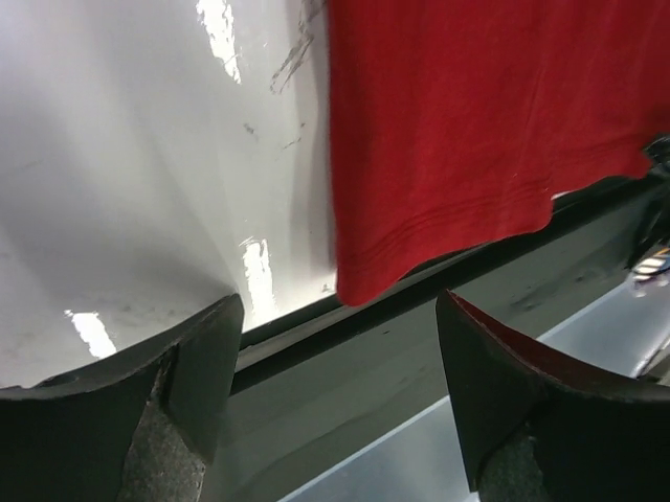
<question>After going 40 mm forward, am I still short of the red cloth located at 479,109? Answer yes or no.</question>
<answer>yes</answer>
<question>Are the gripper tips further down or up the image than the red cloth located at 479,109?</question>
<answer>down</answer>
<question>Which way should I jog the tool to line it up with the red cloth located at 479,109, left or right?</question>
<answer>right</answer>
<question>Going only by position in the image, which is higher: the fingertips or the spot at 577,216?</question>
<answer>the spot at 577,216</answer>
